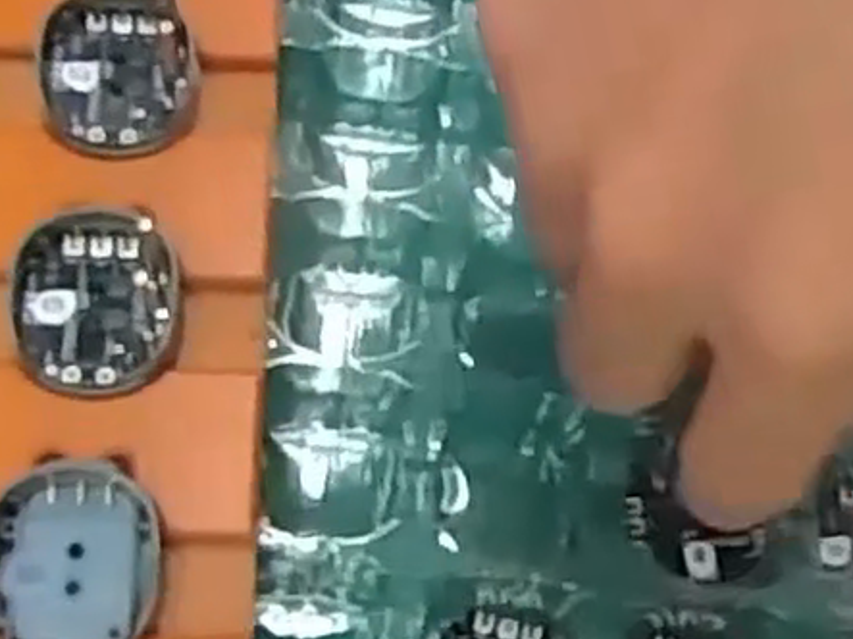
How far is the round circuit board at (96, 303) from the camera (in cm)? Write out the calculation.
Opposite edges: (96, 207), (96, 397)
Physical span: about 2.9 cm
Span in pixels = 397 - 207 = 190 px
Focal length: about 1390 px
Depth = focal length * physical span / span in pixels = 1390 * 2.9 / 190 = 21.2 cm
